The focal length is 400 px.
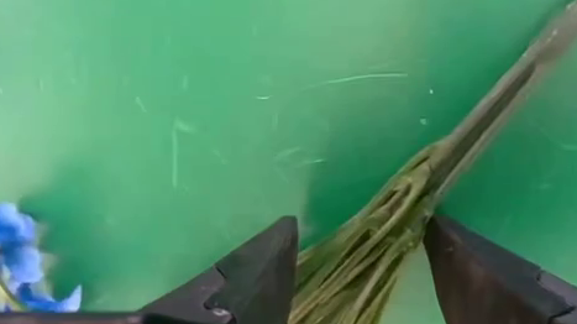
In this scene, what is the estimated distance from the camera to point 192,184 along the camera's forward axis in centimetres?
12.2

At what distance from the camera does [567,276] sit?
0.296 ft

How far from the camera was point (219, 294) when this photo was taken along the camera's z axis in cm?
6.4

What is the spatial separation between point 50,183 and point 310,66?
0.102 metres

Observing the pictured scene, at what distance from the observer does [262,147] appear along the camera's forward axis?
10.9cm

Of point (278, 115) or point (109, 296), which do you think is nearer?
point (278, 115)

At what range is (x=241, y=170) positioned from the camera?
4.47 inches

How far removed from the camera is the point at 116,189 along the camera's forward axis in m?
0.133

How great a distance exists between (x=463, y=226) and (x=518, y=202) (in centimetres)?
1.4

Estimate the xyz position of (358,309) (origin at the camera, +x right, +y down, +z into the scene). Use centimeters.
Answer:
(2.0, 4.1, 11.0)

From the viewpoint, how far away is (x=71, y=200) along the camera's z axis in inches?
5.60

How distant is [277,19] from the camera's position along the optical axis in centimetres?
9.5

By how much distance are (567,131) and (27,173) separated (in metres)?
0.162

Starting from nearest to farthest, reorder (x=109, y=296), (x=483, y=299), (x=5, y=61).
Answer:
(x=483, y=299) < (x=5, y=61) < (x=109, y=296)

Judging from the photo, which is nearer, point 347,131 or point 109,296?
point 347,131

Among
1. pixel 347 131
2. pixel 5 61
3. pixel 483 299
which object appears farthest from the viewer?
pixel 5 61

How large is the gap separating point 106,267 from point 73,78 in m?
0.066

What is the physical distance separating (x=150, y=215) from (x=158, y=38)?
2.18 inches

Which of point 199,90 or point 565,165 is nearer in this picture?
point 565,165

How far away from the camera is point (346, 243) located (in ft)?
0.348

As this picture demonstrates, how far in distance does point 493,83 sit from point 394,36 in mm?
24

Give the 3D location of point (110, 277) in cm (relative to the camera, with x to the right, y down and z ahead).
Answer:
(-6.3, 4.1, 14.9)

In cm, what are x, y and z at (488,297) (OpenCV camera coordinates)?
(3.7, 2.5, 7.1)
